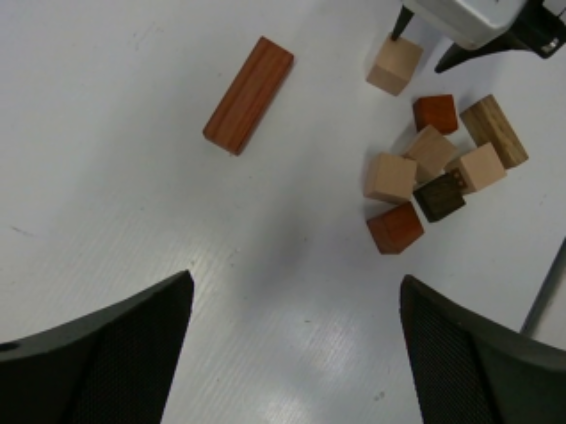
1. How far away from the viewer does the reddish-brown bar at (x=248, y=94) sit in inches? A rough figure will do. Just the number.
11
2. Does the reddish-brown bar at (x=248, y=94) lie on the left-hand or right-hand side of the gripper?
left
